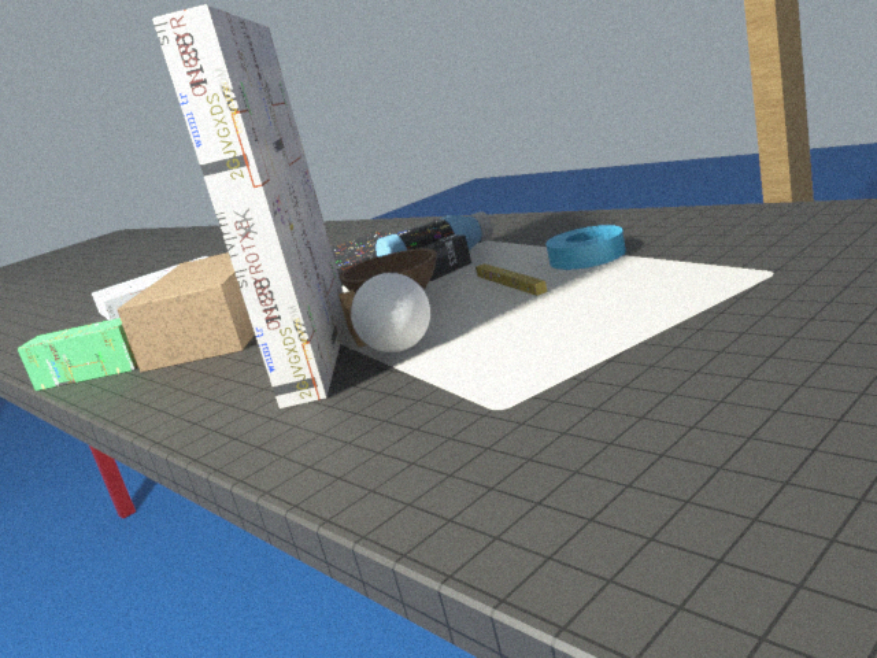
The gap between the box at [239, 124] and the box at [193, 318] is 5.5 cm.
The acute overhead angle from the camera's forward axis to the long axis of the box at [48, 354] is 83°.
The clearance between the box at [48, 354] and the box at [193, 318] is 1.0 cm.
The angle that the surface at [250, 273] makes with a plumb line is 0°.
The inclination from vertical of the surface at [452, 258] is 0°.
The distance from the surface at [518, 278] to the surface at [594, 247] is 7.1 cm.
